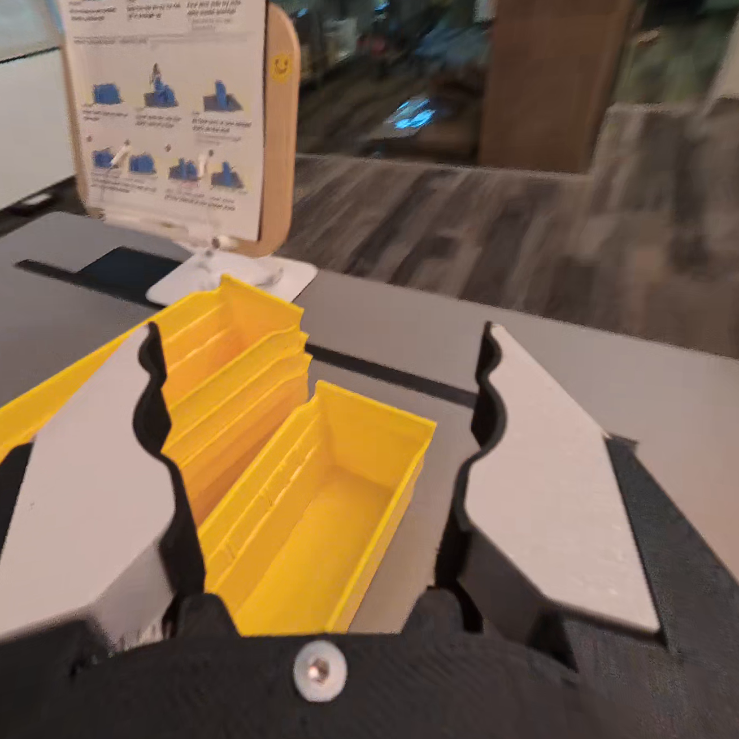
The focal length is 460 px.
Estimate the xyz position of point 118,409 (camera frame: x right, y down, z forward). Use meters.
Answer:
(-0.052, 0.008, 0.089)

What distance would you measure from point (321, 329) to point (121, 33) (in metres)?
0.40

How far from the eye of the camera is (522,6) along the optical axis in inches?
84.08

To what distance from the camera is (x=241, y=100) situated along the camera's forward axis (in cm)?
43.2

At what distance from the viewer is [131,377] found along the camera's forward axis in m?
0.10

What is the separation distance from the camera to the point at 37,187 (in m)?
2.78

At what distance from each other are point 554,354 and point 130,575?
54.6 cm

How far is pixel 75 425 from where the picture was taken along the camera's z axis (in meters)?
0.09

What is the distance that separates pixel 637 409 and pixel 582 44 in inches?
93.54

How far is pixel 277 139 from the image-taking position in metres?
0.44

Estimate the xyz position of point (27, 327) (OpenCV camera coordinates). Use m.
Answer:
(-0.500, -0.061, 0.613)

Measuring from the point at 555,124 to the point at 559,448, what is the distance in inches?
110.51

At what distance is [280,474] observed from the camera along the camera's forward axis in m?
0.35

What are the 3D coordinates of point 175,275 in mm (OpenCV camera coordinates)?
(-313, -151, 693)

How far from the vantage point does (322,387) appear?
38.2 cm

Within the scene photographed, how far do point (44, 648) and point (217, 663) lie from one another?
0.076ft

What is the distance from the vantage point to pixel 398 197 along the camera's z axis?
2515mm

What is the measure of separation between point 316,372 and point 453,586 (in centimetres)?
27.8
